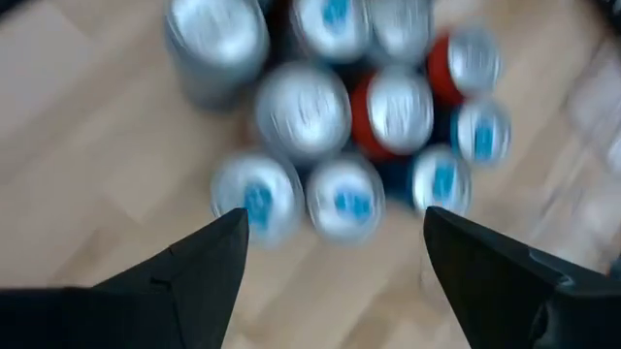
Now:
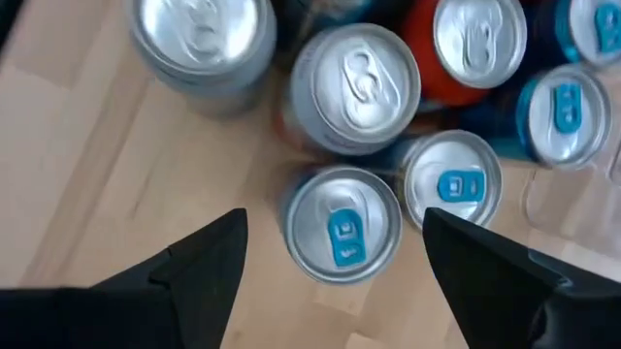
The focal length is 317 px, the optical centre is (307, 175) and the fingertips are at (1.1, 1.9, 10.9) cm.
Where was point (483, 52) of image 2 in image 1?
[400, 127]
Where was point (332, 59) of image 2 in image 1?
[294, 88]
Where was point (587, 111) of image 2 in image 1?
[458, 186]
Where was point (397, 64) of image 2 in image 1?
[337, 105]
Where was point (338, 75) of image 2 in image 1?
[294, 100]
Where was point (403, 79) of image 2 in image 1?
[338, 118]
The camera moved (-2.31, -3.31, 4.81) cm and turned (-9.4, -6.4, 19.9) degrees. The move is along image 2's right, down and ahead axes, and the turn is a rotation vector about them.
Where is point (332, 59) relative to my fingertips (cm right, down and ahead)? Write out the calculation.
Same point in image 1: (294, 88)
Lens distortion: small
With the camera's turn undone = (294, 88) rotated by (9.4, 6.4, -19.9) degrees = (289, 35)
Parallax in x = 289 - 332 = -43 px
Pixels from centre = 289 - 307 = -18 px
Depth = (focal length · move right - pixels from centre · move ahead) / parallax = (317 · (-2.31) - (-18) · 4.81) / (-43) = (-732.27 - (-86.58)) / (-43) = -645.69 / (-43) = 15.0 cm
Right of the camera = (x - centre x) · depth / focal length = (332 - 307) · 15.0 / 317 = 1.2 cm
Down from the camera = (y - centre y) · depth / focal length = (59 - 175) · 15.0 / 317 = -5.5 cm
Offset = (right, down, depth) - fingertips = (1.2, -5.5, 15.0) - (1.1, 1.9, 10.9) = (0.1, -7.4, 4.1) cm
Between the fingers? no
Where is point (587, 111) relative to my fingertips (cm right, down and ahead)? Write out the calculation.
Same point in image 1: (458, 186)
Lens distortion: small
With the camera's turn undone = (458, 186) rotated by (9.4, 6.4, -19.9) degrees = (492, 70)
Parallax in x = 492 - 587 = -95 px
Pixels from centre = 492 - 307 = 185 px
Depth = (focal length · move right - pixels from centre · move ahead) / parallax = (317 · (-2.31) - 185 · 4.81) / (-95) = (-732.27 - 889.85) / (-95) = -1622.12 / (-95) = 17.1 cm
Right of the camera ≈ 15.3 cm
Down from the camera ≈ -3.6 cm
Offset = (right, down, depth) - fingertips = (15.3, -3.6, 17.1) - (1.1, 1.9, 10.9) = (14.2, -5.5, 6.2) cm
Between the fingers? no
